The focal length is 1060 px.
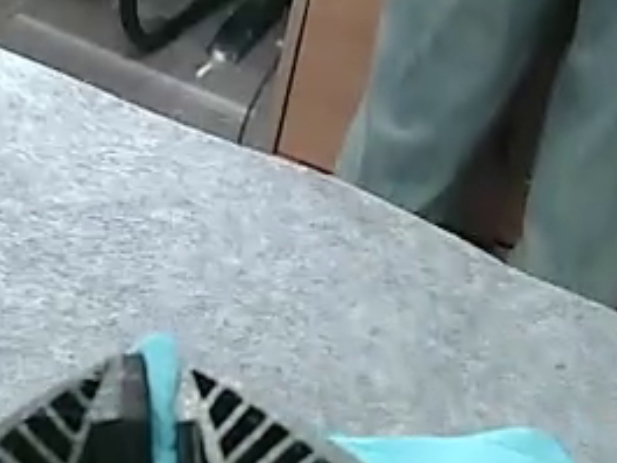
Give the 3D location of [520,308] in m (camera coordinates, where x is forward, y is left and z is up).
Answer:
(0.438, -0.085, -0.031)

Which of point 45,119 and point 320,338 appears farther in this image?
point 45,119

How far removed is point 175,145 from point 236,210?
4.7 centimetres

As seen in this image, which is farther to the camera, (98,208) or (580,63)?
(580,63)

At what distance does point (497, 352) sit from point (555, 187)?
614 millimetres

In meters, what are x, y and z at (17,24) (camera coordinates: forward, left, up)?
(1.813, 0.510, 0.364)

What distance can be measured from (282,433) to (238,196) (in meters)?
0.344

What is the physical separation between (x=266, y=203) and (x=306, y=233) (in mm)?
23

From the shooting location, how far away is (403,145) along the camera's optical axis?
1.033 m

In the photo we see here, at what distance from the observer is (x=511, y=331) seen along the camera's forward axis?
0.428m

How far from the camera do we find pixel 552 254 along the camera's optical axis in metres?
1.033

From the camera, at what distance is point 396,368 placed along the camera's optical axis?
400 mm

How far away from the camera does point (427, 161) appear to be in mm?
1040

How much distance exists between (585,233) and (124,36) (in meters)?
1.077

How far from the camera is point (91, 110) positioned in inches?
18.74

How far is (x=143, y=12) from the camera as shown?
1.917 meters

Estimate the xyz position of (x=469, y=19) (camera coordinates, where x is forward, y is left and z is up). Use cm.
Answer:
(93.7, -13.9, 18.5)

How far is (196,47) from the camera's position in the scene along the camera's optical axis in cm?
186.2

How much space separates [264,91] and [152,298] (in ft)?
4.727

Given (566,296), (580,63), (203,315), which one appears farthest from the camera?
(580,63)

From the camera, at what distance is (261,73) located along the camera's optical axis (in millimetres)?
1842

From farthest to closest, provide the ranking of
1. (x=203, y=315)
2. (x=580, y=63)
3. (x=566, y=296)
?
(x=580, y=63), (x=566, y=296), (x=203, y=315)
